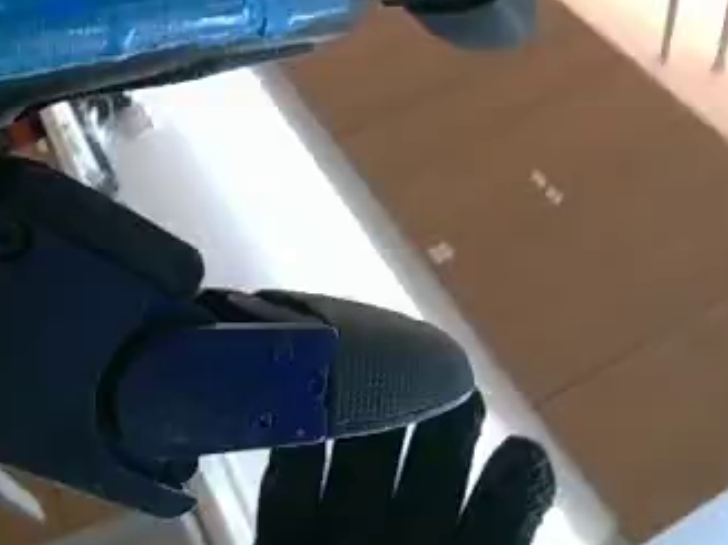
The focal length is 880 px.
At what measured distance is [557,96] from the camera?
2615 mm

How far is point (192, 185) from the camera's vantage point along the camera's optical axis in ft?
9.407

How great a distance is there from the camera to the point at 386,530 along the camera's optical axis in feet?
0.852

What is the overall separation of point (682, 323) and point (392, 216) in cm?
80.7

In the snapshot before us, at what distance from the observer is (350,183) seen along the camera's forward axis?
258.5 centimetres

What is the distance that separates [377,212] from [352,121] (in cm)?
34.9

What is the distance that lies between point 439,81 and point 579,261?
78.9 centimetres

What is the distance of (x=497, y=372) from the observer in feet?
7.023

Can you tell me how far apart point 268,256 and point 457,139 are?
0.667m

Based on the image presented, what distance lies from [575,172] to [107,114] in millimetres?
1671

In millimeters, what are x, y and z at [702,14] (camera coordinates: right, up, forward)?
(1236, 942, 3098)

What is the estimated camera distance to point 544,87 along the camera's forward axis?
104.20 inches

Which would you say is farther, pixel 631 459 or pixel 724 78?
pixel 724 78

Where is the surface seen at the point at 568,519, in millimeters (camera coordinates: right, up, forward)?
(446, -533, 1957)

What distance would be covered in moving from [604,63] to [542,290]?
2.878 feet

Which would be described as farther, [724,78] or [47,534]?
[724,78]

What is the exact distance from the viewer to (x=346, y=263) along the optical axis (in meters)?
2.558

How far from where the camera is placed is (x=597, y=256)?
227.3cm

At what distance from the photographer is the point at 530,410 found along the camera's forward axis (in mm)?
2077

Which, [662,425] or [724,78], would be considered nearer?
[662,425]

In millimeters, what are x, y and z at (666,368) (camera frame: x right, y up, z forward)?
(711, -222, 2079)
